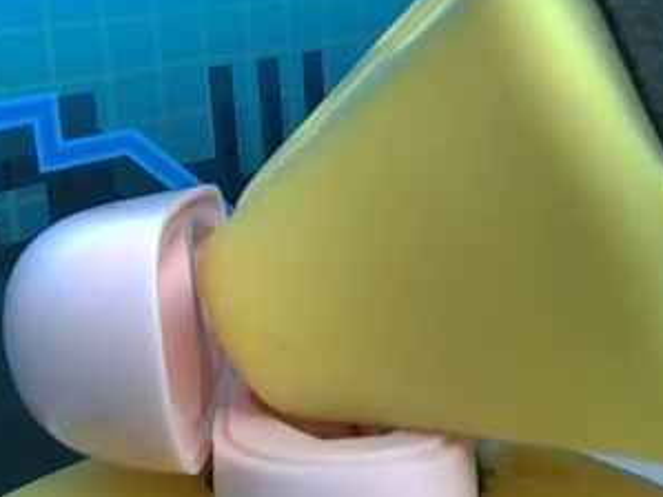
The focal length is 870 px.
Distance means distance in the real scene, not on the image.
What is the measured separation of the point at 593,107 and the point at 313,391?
31 mm

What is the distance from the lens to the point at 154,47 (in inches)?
22.52

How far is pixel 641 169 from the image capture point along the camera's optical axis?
45mm

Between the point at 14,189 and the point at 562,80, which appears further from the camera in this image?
the point at 14,189

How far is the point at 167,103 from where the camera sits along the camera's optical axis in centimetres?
59.0

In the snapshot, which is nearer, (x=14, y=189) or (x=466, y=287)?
(x=466, y=287)

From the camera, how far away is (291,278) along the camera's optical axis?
61 mm

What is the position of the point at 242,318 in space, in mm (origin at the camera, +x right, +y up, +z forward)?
(-7, -5, 65)

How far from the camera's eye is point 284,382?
0.218 ft

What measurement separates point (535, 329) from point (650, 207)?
0.011m

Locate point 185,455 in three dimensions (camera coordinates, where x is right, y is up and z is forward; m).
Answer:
(-0.012, -0.017, 0.076)

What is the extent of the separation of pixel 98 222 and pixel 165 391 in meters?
0.017

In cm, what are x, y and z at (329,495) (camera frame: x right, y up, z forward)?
(0.0, -1.8, 6.4)

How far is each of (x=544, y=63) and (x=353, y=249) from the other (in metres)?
0.018

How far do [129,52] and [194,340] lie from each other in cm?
51.8

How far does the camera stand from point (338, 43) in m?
0.675

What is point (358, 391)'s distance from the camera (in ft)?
0.206

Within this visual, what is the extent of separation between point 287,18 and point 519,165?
0.615m

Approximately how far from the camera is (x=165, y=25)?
0.574 metres

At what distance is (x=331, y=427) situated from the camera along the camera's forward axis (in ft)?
0.224
